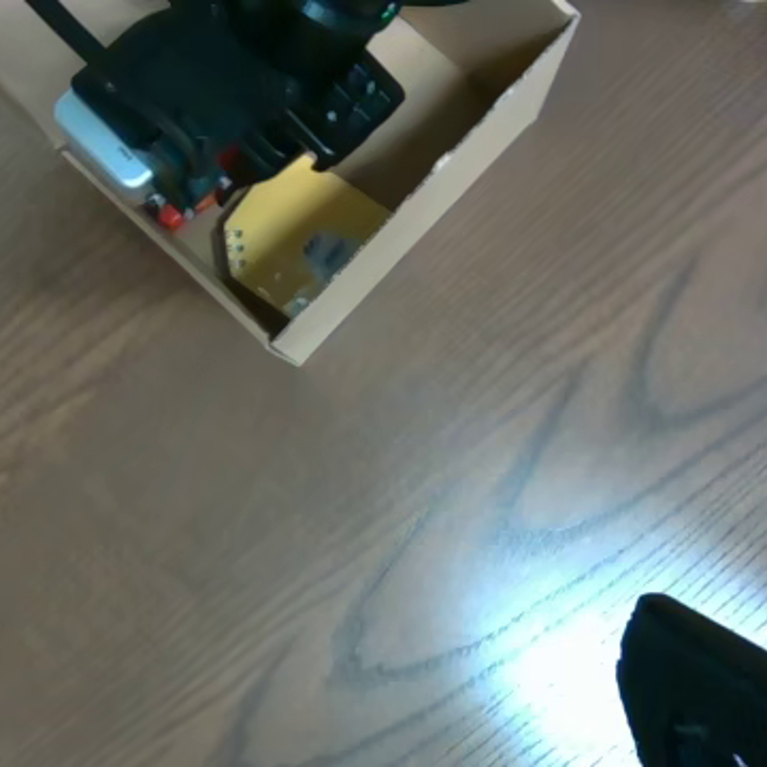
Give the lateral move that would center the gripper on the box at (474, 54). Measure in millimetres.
Right: 97 mm.
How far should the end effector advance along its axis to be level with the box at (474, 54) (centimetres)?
34.5 cm.
